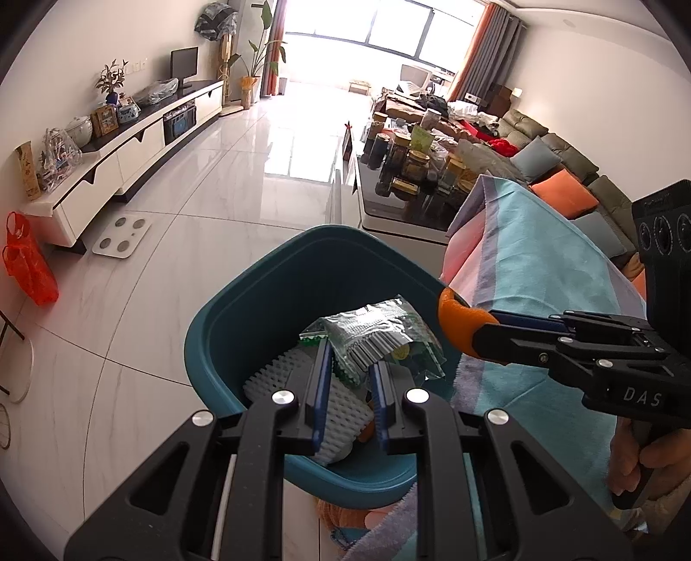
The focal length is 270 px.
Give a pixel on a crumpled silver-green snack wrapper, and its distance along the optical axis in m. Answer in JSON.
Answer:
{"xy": [380, 332], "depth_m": 0.112}

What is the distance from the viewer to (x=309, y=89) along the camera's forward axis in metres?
3.37

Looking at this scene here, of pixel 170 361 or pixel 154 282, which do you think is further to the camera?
pixel 154 282

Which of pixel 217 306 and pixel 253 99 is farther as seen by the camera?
pixel 253 99

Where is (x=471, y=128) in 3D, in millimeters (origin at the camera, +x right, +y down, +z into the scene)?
(1180, -1431, 2048)

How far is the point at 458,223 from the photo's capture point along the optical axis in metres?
0.46

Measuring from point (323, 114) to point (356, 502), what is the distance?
3.13 metres

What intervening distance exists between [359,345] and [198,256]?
41.91 inches

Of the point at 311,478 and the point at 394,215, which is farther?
the point at 394,215

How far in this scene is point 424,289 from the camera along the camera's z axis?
23.1 cm

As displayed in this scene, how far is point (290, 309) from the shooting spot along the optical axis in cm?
24.9

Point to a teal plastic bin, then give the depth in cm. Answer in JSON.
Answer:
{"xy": [276, 302], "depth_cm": 22.3}

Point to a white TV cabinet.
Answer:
[108, 164]

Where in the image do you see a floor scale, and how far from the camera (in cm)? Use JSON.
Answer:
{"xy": [123, 235], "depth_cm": 90.0}

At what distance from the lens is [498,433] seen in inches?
2.18

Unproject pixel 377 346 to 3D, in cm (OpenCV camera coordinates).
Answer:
(1.2, 2.9, 10.8)

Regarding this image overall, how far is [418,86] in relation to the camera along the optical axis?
2683 mm

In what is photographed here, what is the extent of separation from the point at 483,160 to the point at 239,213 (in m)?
1.14

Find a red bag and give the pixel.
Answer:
(30, 258)

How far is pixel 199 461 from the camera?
46mm

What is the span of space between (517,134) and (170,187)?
2912mm

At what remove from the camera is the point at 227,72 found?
187.5 cm

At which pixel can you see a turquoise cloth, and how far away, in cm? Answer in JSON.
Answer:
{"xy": [539, 276], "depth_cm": 18.5}
